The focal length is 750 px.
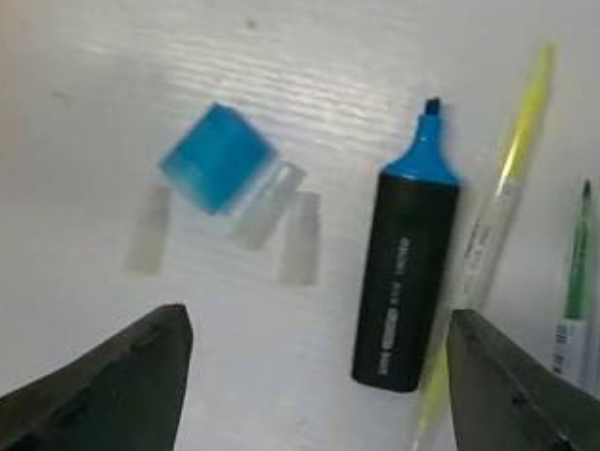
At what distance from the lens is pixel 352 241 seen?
26.4 centimetres

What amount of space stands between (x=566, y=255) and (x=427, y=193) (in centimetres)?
5.2

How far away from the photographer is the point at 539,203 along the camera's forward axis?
0.815 feet

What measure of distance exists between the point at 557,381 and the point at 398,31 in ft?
0.575

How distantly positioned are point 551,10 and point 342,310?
0.124 m

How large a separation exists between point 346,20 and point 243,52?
38mm

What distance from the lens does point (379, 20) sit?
25.6 cm

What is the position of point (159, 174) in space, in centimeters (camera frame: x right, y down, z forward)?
(-5.1, -1.8, 27.8)

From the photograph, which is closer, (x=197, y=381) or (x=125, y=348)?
(x=125, y=348)

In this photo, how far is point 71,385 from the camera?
0.104 m

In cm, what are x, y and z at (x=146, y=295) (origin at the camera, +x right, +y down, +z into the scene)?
(-5.7, 2.6, 28.3)

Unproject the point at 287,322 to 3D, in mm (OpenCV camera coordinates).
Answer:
(-4, 35, 272)

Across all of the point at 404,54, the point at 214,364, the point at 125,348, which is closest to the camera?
the point at 125,348

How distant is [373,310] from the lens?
253 mm

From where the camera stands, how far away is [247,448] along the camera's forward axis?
0.916ft

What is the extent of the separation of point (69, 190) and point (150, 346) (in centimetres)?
17.7

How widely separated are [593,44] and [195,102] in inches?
5.43

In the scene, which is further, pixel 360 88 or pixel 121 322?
pixel 121 322

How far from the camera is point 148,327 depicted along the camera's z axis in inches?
5.21

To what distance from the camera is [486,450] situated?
0.109m

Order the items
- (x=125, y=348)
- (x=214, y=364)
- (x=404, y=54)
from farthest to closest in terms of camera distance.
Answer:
(x=214, y=364), (x=404, y=54), (x=125, y=348)

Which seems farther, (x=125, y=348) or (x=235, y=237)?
(x=235, y=237)

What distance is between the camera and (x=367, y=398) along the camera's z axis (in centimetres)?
26.7
